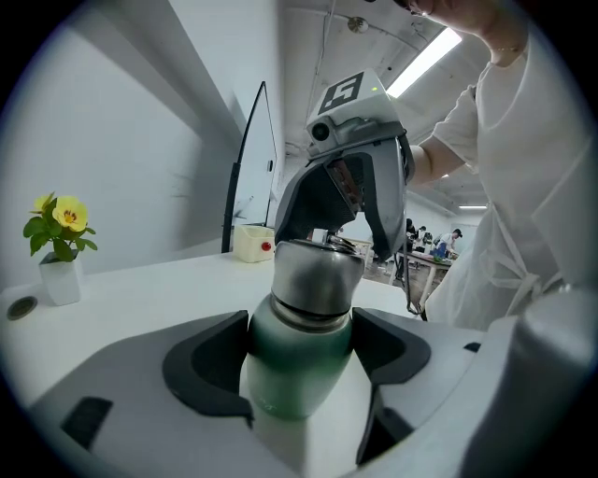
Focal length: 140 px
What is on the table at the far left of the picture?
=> A small potted plant
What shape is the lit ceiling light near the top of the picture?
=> A long, straight bar
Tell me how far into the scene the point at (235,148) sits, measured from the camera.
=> Somewhere near 106.9 cm.
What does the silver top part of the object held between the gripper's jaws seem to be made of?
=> It seems to be made of metal.
